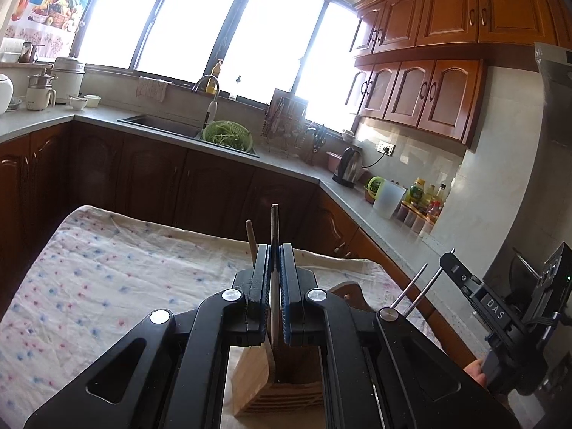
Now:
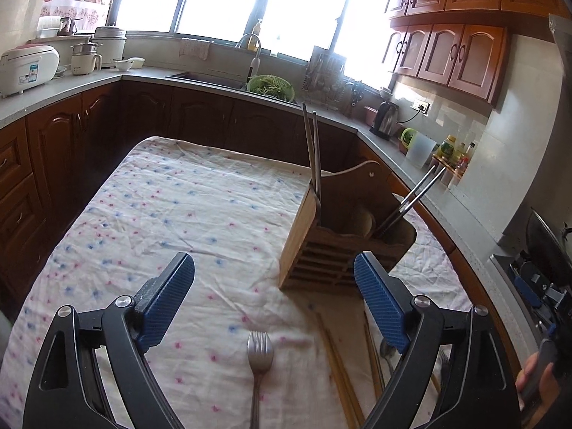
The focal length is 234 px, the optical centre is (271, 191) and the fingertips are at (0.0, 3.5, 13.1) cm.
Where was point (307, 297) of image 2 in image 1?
[267, 422]
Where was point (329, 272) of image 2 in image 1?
[292, 406]
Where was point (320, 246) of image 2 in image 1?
[278, 395]
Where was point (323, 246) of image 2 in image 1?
[282, 395]
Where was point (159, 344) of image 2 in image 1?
out of view
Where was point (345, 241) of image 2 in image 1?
[311, 389]
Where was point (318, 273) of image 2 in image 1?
[279, 408]
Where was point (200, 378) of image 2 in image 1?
out of view
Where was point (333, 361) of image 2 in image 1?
out of view
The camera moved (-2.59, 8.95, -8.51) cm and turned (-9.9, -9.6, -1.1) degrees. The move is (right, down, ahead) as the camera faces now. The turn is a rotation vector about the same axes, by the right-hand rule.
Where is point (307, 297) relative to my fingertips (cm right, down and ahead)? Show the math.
Match in image 1: (267, 422)
Lens distortion: too large to triangulate
Depth by eye ≈ 29.6 cm
Right of the camera ≈ 4.9 cm
Down from the camera ≈ 14.6 cm
From the fingertips = (right, down, depth) − fingertips = (4.9, 14.6, 29.6) − (0.0, 3.5, 13.1) = (4.9, 11.1, 16.5) cm
Between the fingers? no
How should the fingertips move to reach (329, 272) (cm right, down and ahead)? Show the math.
Match in image 1: (292, 406)
Lens distortion: too large to triangulate
Depth by eye ≈ 28.1 cm
Right of the camera ≈ 7.4 cm
Down from the camera ≈ 10.4 cm
From the fingertips = (right, down, depth) − fingertips = (7.4, 10.4, 28.1) − (0.0, 3.5, 13.1) = (7.4, 6.9, 15.0) cm
Between the fingers? no
